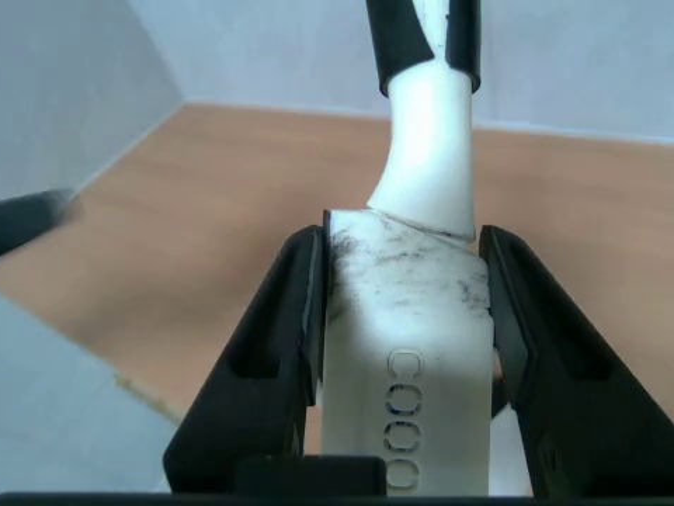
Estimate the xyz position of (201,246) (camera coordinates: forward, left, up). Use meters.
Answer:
(0.794, 0.228, 0.011)

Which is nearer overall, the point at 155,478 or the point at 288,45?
the point at 288,45

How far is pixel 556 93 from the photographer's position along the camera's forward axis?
614mm

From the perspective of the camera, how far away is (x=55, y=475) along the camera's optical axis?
1089mm

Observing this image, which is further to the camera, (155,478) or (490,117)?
(155,478)

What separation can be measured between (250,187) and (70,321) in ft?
1.218

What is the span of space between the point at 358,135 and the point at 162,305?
1.496 ft

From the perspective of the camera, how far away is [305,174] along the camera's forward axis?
838mm

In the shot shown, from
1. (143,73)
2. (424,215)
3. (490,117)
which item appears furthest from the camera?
(143,73)

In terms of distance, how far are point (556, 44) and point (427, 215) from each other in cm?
56.7

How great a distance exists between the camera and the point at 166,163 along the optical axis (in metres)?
1.053

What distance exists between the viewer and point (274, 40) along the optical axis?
0.844 metres

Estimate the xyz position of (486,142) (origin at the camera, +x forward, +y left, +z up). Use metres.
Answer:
(0.710, -0.238, 0.176)

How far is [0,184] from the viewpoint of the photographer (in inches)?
34.50

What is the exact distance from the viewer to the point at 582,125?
2.062 ft

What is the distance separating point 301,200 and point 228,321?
0.819 feet

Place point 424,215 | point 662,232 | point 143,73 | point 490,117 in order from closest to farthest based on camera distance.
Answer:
point 424,215 → point 662,232 → point 490,117 → point 143,73

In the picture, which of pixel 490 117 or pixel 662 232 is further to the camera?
pixel 490 117

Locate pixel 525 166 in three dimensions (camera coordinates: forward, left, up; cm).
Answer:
(65.0, -27.7, 12.7)

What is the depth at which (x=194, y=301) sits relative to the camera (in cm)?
70.2

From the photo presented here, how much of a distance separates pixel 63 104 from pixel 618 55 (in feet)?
3.135

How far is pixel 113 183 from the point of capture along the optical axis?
1.026 meters

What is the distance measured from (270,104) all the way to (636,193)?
73.4 centimetres
